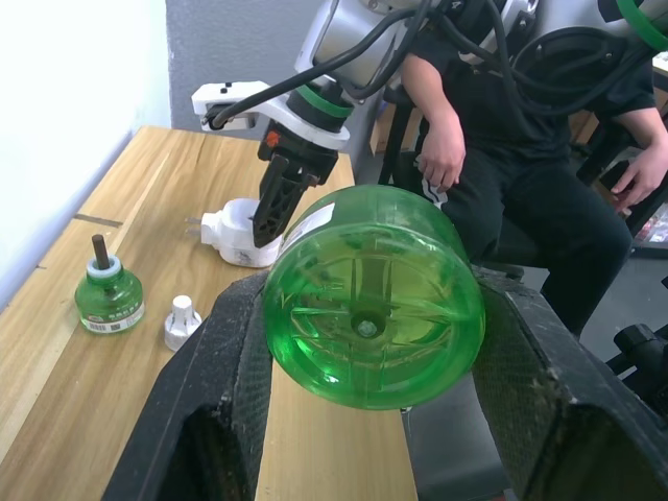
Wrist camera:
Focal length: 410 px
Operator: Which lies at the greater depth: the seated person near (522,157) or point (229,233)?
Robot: The seated person near (522,157)
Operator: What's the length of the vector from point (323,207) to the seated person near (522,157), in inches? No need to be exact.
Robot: 39 in
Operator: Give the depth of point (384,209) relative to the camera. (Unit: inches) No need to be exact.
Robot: 4 in
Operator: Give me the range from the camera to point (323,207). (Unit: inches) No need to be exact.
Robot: 4 in
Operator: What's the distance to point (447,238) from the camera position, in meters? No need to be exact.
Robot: 0.09 m
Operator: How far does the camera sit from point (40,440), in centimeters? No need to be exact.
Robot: 23 cm
